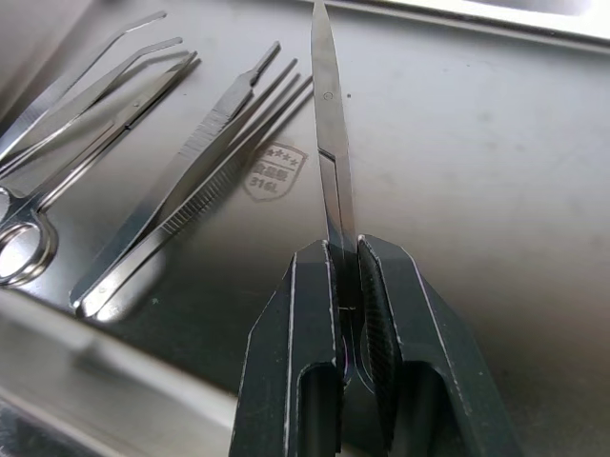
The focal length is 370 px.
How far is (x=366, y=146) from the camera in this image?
0.143 metres

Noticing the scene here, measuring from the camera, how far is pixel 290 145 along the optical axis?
0.478ft

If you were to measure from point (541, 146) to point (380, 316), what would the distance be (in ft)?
0.355

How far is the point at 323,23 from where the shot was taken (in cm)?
12.1

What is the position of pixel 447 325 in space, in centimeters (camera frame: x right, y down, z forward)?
(2.5, 1.8, 6.5)

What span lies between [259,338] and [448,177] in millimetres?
97

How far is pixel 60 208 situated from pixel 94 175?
0.018 metres

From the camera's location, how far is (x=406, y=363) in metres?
0.060

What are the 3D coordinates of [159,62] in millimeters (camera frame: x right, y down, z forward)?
(-71, -80, 181)

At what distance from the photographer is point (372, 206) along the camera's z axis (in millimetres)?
131

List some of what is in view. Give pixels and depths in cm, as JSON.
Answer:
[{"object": "metal tray", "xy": [495, 144], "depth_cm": 13.6}]

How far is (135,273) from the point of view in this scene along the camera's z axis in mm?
121

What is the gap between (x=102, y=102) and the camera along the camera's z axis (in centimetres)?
17.1

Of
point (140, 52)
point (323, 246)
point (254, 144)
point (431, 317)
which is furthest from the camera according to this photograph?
point (140, 52)

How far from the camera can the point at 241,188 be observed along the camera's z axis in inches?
5.40

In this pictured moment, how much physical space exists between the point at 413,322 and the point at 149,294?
8.6cm

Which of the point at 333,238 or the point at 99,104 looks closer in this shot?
the point at 333,238

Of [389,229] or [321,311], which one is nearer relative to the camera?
[321,311]
